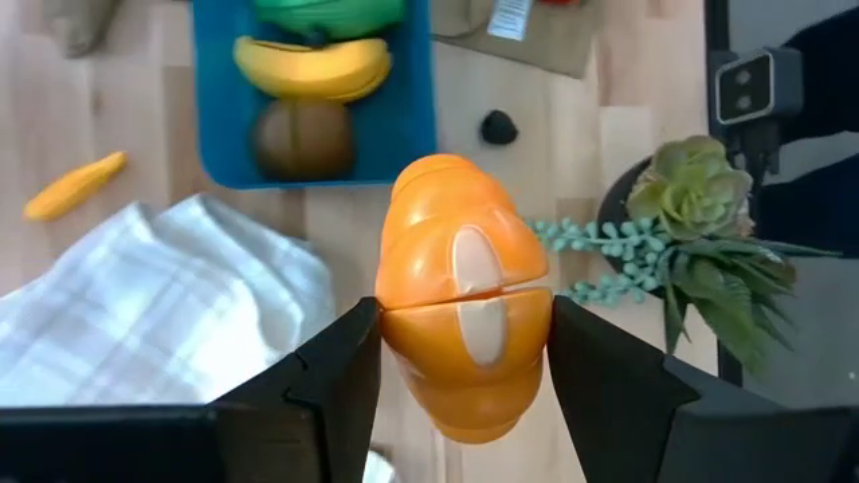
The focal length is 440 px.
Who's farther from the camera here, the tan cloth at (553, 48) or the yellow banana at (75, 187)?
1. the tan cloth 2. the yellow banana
1.

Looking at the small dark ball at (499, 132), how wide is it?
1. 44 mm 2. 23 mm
2.

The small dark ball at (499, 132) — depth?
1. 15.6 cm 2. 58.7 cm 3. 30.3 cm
3.

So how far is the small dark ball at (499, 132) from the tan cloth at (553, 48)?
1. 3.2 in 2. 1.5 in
1.

